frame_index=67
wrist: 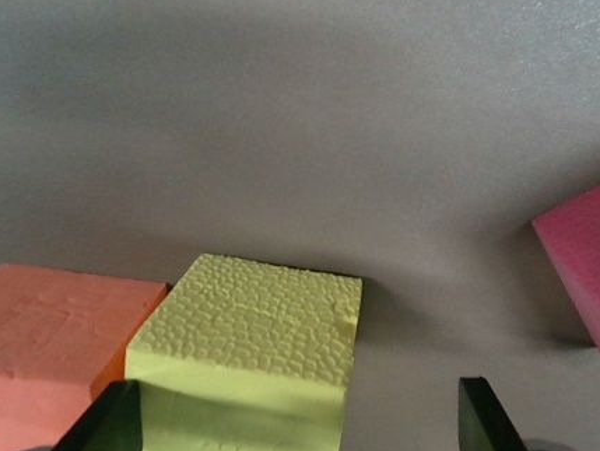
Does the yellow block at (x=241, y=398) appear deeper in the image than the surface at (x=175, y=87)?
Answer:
No.
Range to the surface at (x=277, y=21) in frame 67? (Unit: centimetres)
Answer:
16.2 centimetres.
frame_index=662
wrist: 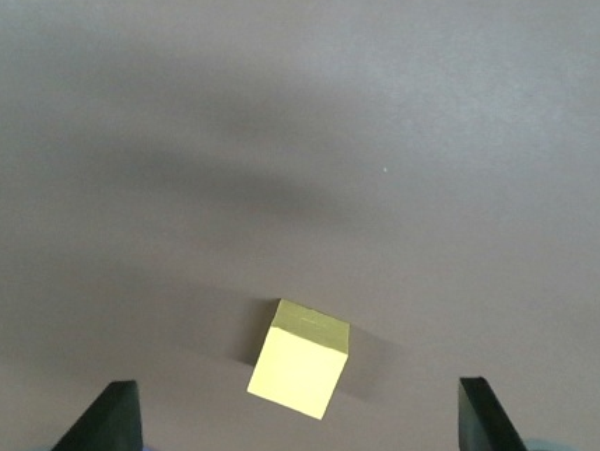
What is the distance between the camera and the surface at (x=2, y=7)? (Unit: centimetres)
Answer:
43.7 centimetres.
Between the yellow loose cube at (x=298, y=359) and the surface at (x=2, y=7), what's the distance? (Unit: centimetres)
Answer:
36.6 centimetres.
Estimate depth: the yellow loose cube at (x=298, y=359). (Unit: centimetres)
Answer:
42.3 centimetres.
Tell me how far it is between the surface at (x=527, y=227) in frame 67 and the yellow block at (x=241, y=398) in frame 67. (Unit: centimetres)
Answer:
10.8 centimetres.
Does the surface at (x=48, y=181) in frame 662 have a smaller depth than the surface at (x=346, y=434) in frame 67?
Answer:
No.
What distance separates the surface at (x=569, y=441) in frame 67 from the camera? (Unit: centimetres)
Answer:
20.6 centimetres.
